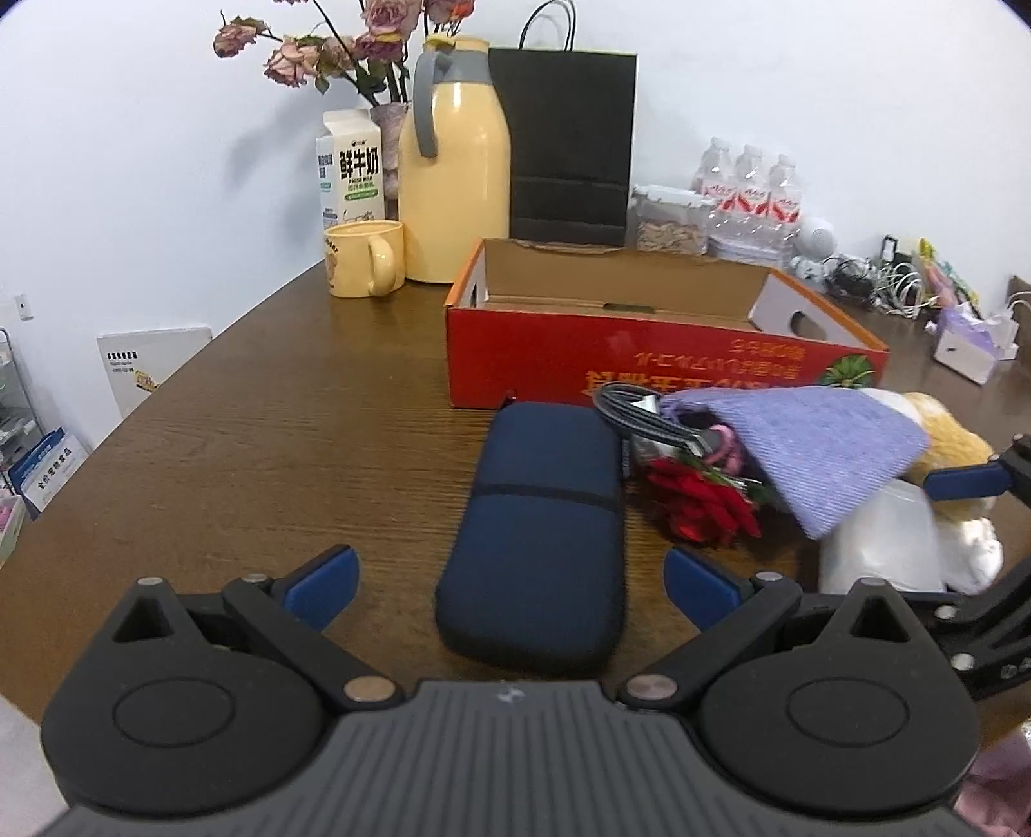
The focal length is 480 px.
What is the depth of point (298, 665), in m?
0.063
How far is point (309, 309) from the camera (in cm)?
49.6
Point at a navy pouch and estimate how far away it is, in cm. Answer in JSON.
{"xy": [531, 591], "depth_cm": 17.3}
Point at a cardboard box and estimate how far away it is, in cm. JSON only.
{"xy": [542, 320], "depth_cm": 28.2}
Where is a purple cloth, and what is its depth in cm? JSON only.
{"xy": [828, 449], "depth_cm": 19.3}
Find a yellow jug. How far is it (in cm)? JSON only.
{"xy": [456, 146], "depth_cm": 47.3}
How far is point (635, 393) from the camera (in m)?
0.262
